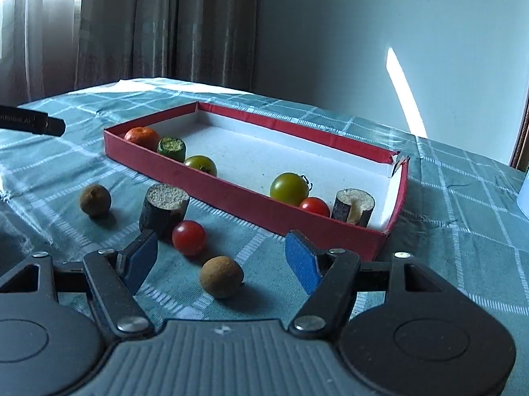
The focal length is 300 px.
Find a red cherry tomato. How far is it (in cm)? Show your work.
Location: (188, 236)
Edge pixels: (176, 225), (202, 251)
Apparent size = sqrt((202 - 176)^2 + (251 - 225)^2) = 37 px
Real size: about 2.6 cm
Distance = focal length * real size / apparent size = 300 * 2.6 / 37 = 21.1 cm
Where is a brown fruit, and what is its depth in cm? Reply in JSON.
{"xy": [221, 274], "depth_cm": 17.1}
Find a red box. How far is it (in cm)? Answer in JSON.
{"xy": [344, 158], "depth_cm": 36.9}
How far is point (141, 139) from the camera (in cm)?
33.0
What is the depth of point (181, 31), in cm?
111.4
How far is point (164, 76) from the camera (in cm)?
111.7
